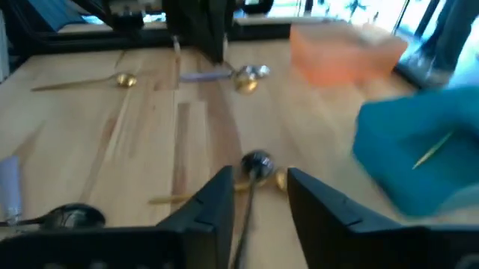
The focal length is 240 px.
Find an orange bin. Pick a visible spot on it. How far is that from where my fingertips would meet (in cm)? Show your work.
Where the fingertips would meet: pixel (267, 176), depth ≈ 10.9 cm
Orange bin: pixel (345, 53), depth ≈ 41.2 cm
Forward = object depth - fingertip depth = 41.2 - 10.9 = 30.3 cm
Right of the fingertips ≈ 16.2 cm
Down from the fingertips ≈ -15.7 cm
Distance = √(forward² + right² + down²) = √(30.3² + 16.2² + (-15.7)²) = 37.8 cm
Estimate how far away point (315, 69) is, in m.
0.425
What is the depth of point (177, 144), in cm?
32.3
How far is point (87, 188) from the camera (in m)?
0.272
